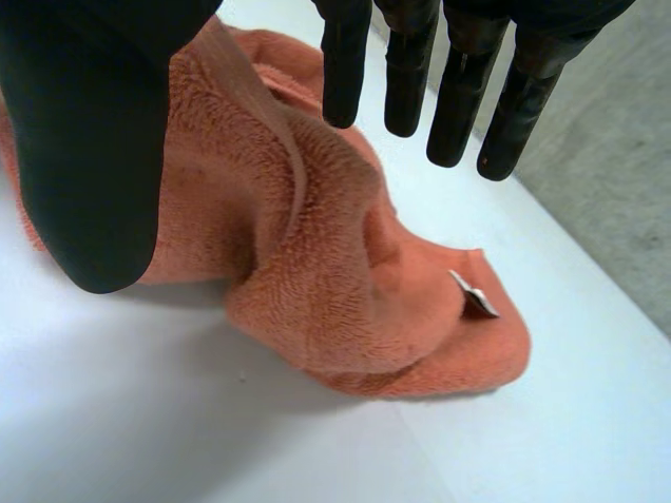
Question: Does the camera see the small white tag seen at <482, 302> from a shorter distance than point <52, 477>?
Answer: Nope.

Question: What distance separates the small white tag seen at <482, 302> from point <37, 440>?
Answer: Roughly 26.2 cm in a straight line.

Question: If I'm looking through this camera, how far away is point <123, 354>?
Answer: 17.4 cm.

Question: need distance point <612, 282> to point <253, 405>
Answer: Close to 61.7 cm.

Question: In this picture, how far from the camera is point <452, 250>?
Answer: About 36.5 cm from the camera.

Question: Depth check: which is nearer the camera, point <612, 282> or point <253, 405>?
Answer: Point <253, 405> is closer.

